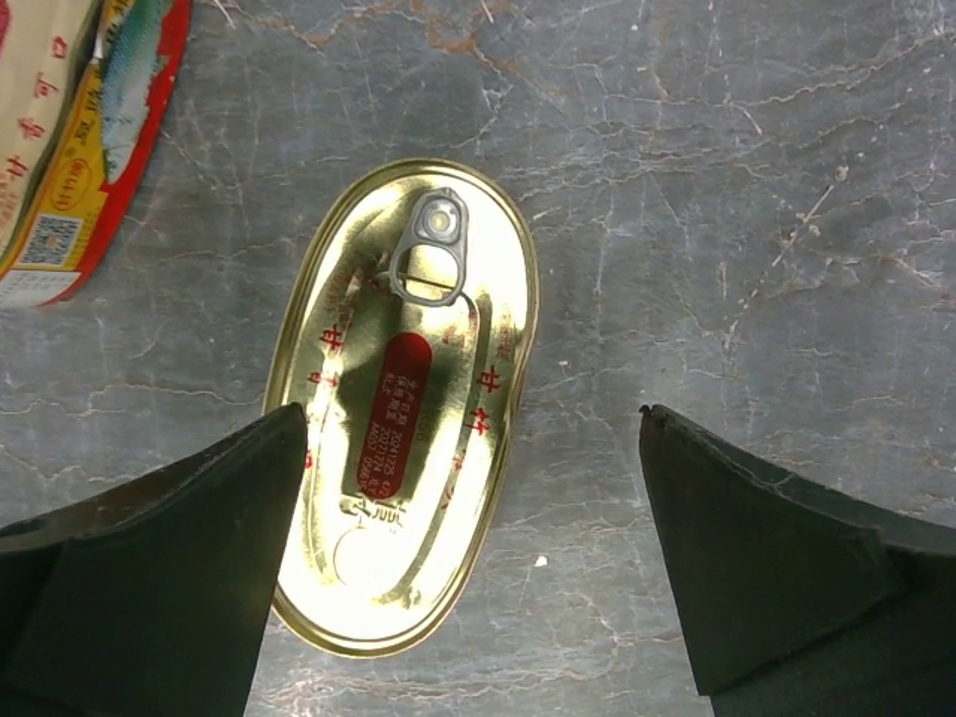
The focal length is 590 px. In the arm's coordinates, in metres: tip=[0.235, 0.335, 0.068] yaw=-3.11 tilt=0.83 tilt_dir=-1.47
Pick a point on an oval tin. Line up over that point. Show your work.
Oval tin: at (407, 387)
Going straight down, the gripper lands at: (476, 415)
Offset right in the picture ≈ -0.020 m
Offset up in the picture ≈ 0.008 m
Picture right, in the arm's axes = (cos(yaw), sin(yaw)) = (cos(-3.11), sin(-3.11)) = (-1.000, -0.032)
Picture up, in the arm's axes = (-sin(yaw), cos(yaw)) = (0.032, -1.000)
Move = offset right × picture right + offset up × picture up = -0.020 × (-1.000, -0.032) + 0.008 × (0.032, -1.000) = (0.020, -0.007) m
New position = tip + move = (0.235, 0.335) + (0.020, -0.007) = (0.255, 0.328) m
Length of the move = √(0.020² + (-0.007)²) = 0.021 m
Lined up before moving (within 0.02 m)? 0.021 ≥ 0.02, so no
